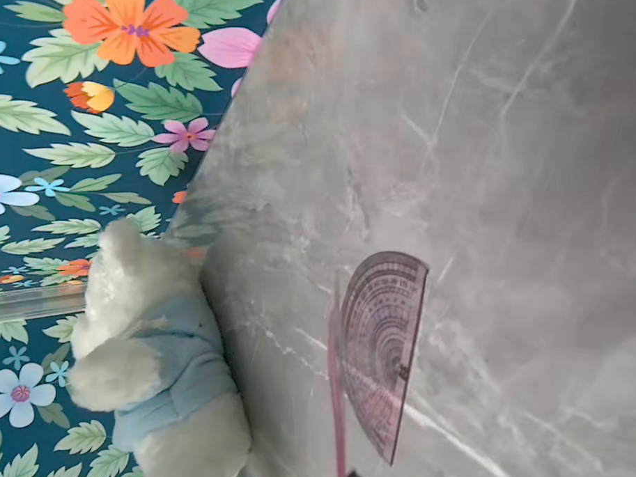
Is it point (133, 97) or the pink ruler at pixel (341, 386) that's farther from the camera?

point (133, 97)

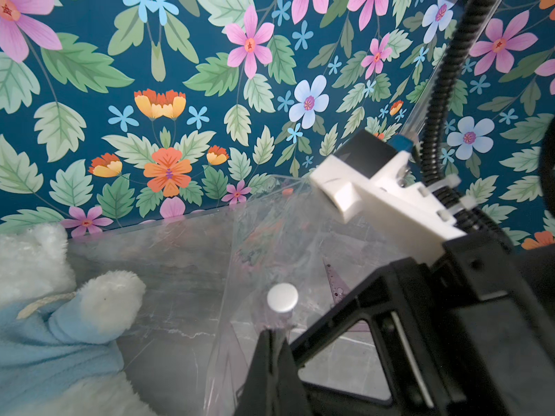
Is it point (147, 173) or point (162, 67) that's farther from the camera?

point (147, 173)

